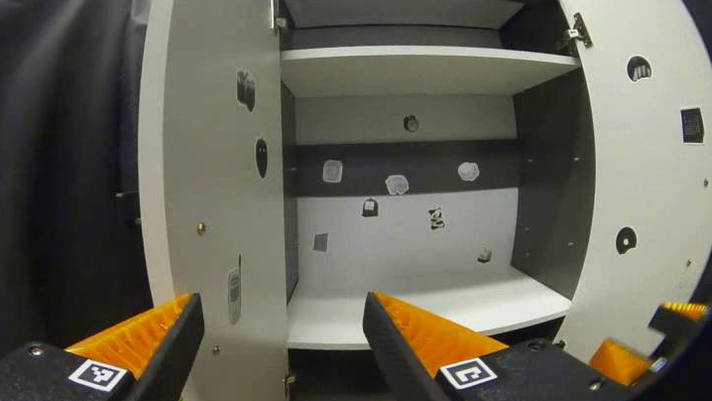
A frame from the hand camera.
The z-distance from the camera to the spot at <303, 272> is 65 centimeters.
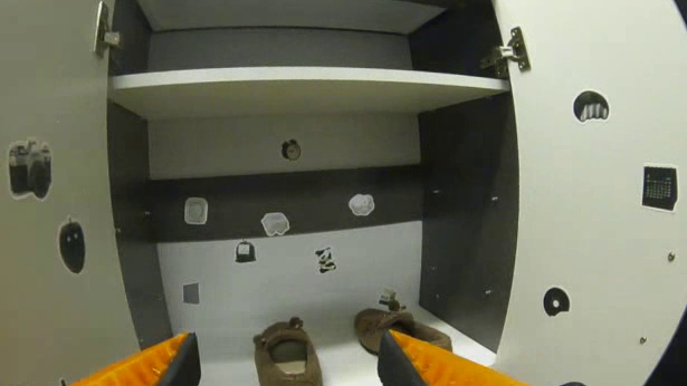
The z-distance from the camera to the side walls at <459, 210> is 56 centimeters.
